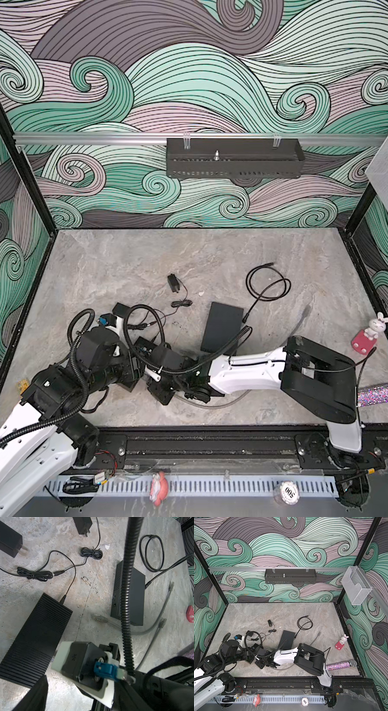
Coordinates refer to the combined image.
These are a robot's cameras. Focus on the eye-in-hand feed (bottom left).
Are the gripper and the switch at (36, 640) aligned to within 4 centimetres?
No.

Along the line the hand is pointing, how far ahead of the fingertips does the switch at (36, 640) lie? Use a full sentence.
The forward offset of the switch at (36, 640) from the gripper's fingertips along the gripper's axis is 8.8 centimetres.

